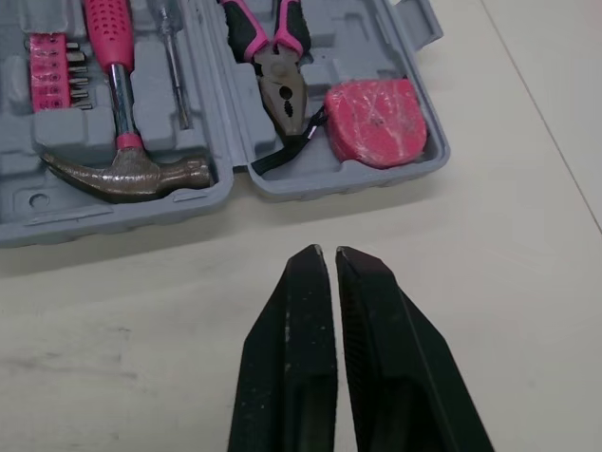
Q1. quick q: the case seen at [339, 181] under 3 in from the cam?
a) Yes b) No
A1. b) No

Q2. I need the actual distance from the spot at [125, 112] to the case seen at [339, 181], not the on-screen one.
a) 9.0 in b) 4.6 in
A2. b) 4.6 in

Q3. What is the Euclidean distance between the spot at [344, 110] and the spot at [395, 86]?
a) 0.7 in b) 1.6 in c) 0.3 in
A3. b) 1.6 in

